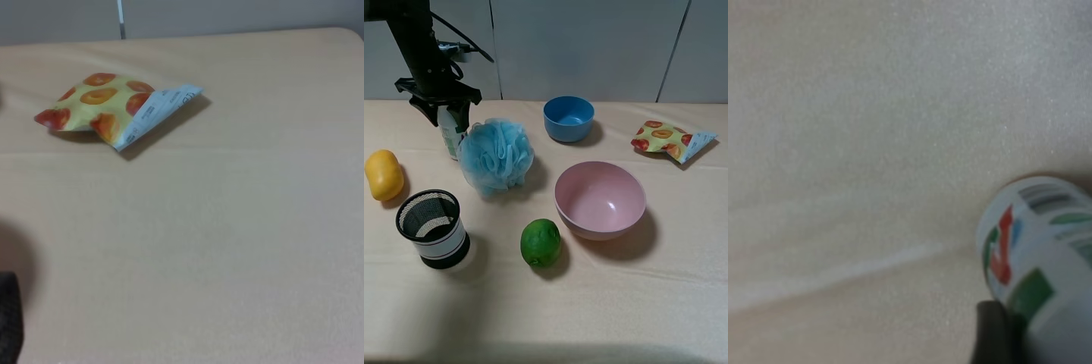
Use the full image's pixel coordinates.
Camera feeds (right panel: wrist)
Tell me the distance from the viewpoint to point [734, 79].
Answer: Its depth is about 18.1 cm.
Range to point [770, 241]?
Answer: 19.8 cm, roughly.
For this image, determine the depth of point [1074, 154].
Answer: Point [1074, 154] sits about 18.8 cm away.
